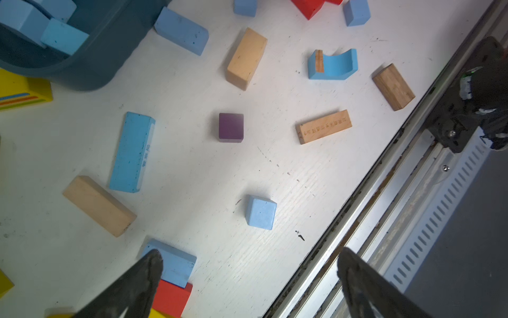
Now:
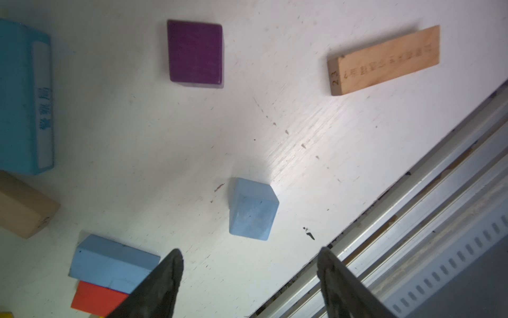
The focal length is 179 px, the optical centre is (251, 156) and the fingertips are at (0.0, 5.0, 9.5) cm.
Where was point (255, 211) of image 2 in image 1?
[263, 209]
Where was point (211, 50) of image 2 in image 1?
[238, 124]
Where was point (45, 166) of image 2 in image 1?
[138, 188]
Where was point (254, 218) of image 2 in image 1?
[263, 214]
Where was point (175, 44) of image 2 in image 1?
[222, 122]
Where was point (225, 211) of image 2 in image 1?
[242, 218]
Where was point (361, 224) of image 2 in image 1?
[335, 229]
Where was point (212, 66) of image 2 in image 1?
[239, 131]
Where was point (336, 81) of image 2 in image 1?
[301, 137]
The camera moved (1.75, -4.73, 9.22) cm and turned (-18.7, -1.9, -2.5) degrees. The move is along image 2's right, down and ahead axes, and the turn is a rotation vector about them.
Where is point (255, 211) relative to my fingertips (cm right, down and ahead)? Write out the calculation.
Match in image 1: (263, 209)
Lens distortion: small
Corrected for the turn = (263, 209) rotated by (18.7, 1.9, 2.5) degrees = (267, 150)
Shift in y = 150 - 211 = -61 px
Pixels from centre = 150 - 156 = -6 px
Depth = (focal length · move down - pixels from centre · move ahead) / shift = (179 · (-4.73) - (-6) · 9.22) / (-61) = (-846.67 - (-55.32)) / (-61) = -791.35 / (-61) = 13.0 cm
Right of the camera ≈ 0.4 cm
Down from the camera ≈ 3.8 cm
Offset = (right, down, depth) - fingertips = (0.4, 3.8, 13.0) - (0.0, 5.0, 9.5) = (0.4, -1.2, 3.5) cm
Would the fingertips close on that exact spot? no
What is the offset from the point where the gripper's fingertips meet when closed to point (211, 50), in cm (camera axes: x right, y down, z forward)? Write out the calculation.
Match in image 1: (238, 124)
Lens distortion: small
Corrected for the turn = (238, 124) rotated by (18.7, 1.9, 2.5) degrees = (246, 57)
Shift in x = 246 - 211 = 35 px
Pixels from centre = 246 - 251 = -5 px
Depth = (focal length · move right - pixels from centre · move ahead) / shift = (179 · 1.75 - (-5) · 9.22) / 35 = (313.25 - (-46.1)) / 35 = 359.35 / 35 = 10.3 cm
Right of the camera ≈ -2.3 cm
Down from the camera ≈ -5.7 cm
Offset = (right, down, depth) - fingertips = (-2.3, -5.7, 10.3) - (0.0, 5.0, 9.5) = (-2.3, -10.7, 0.8) cm
Would the fingertips close on that exact spot? no
